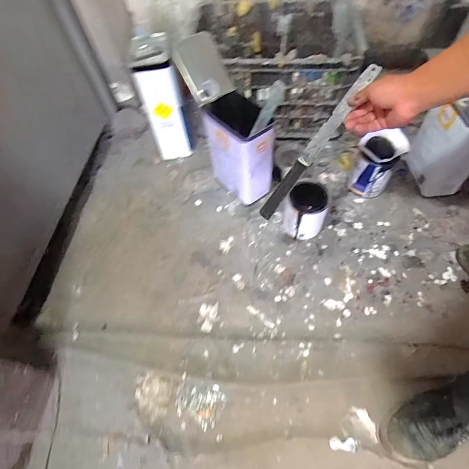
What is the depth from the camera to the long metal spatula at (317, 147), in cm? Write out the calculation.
Edges: (377, 65), (261, 216)
Actual size across the view ≈ 37.2 cm
Size in the image = √((377 − 261)² + (216 − 65)²) = 190 px
Focal length ≈ 310 px
Depth = focal length × actual size / size in the image = 310 × 37.2 / 190 = 60.7 cm
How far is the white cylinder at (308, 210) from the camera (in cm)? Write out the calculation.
Edges: (305, 181), (305, 240)
Actual size across the view ≈ 15.4 cm
Size in the image = 240 − 181 = 59 px
Depth = focal length × actual size / size in the image = 310 × 15.4 / 59 = 80.9 cm
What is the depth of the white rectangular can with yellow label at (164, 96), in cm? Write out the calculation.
Edges: (143, 32), (174, 159)
Actual size across the view ≈ 39.5 cm
Size in the image = √((174 − 143)² + (159 − 32)²) = 131 px
Depth = focal length × actual size / size in the image = 310 × 39.5 / 131 = 93.5 cm
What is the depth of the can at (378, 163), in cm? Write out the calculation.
Edges: (396, 128), (355, 193)
Actual size across the view ≈ 21.6 cm
Size in the image = √((396 − 355)² + (193 − 128)²) = 77 px
Depth = focal length × actual size / size in the image = 310 × 21.6 / 77 = 87.0 cm
